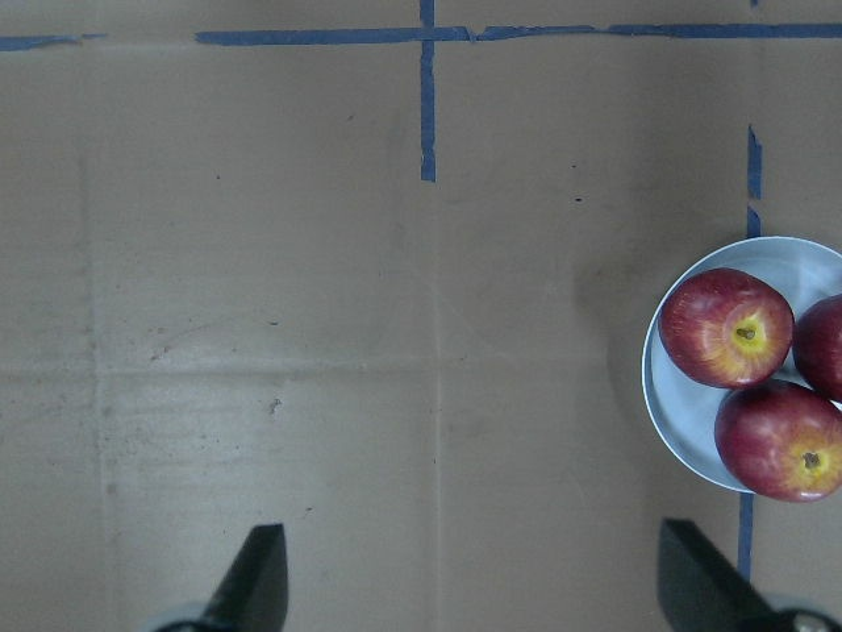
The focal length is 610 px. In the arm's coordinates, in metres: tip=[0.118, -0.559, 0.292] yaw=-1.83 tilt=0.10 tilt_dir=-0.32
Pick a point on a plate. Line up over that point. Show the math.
Plate: at (803, 269)
Where the gripper would land: (442, 394)
Offset right in the image ~ 0.261 m
Offset up in the image ~ 0.085 m
Image right, in the arm's axes = (cos(yaw), sin(yaw)) = (cos(-1.83), sin(-1.83)) = (-0.256, -0.967)
Image up, in the arm's axes = (-sin(yaw), cos(yaw)) = (0.967, -0.256)
Move = offset right * image right + offset up * image up = 0.261 * (-0.256, -0.967) + 0.085 * (0.967, -0.256) = (0.015, -0.274) m
Target = tip + move = (0.118, -0.559) + (0.015, -0.274) = (0.133, -0.833) m
Distance to move = sqrt(0.015**2 + (-0.274)**2) = 0.274 m
Lined up to begin with (within 0.02 m)? 0.274 >= 0.02, so no
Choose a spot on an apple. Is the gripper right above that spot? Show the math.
Apple: at (776, 431)
Where the gripper would land: (442, 394)
Offset right in the image ~ 0.214 m
Offset up in the image ~ -0.022 m
Image right, in the arm's axes = (cos(yaw), sin(yaw)) = (cos(-1.83), sin(-1.83)) = (-0.256, -0.967)
Image up, in the arm's axes = (-sin(yaw), cos(yaw)) = (0.967, -0.256)
Move = offset right * image right + offset up * image up = 0.214 * (-0.256, -0.967) + (-0.022) * (0.967, -0.256) = (-0.076, -0.201) m
Target = tip + move = (0.118, -0.559) + (-0.076, -0.201) = (0.042, -0.760) m
Distance to move = sqrt((-0.076)**2 + (-0.201)**2) = 0.215 m
Lined up (within 0.02 m)? 0.215 >= 0.02, so no
